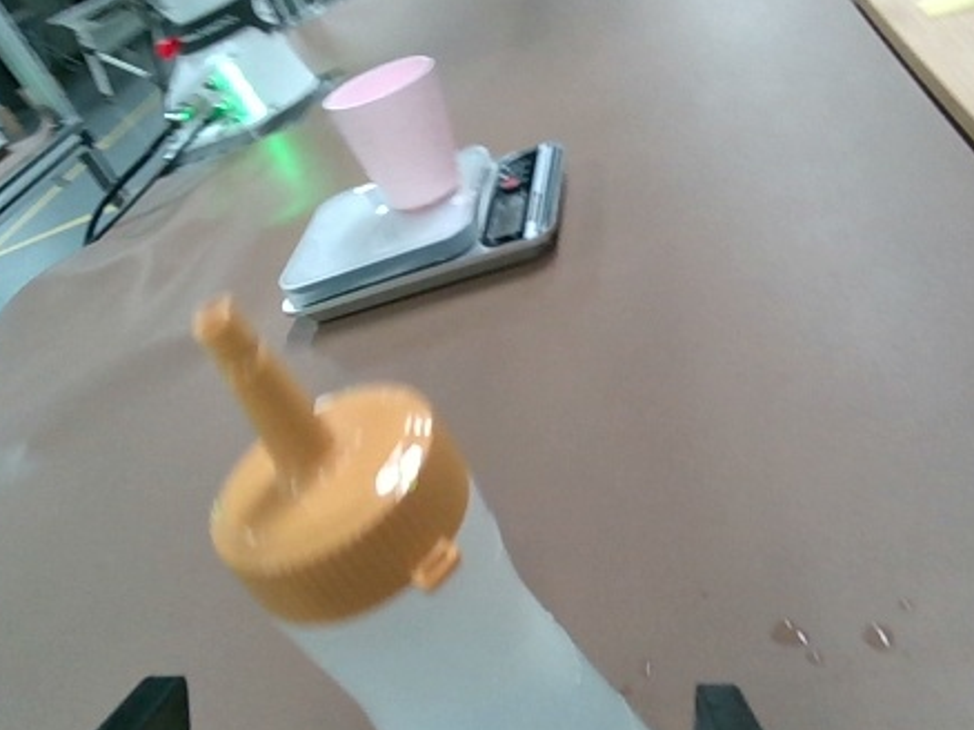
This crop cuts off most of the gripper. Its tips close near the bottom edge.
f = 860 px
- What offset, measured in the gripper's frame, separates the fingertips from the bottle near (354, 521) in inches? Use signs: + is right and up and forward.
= (-0.7, 1.4, 0.0)
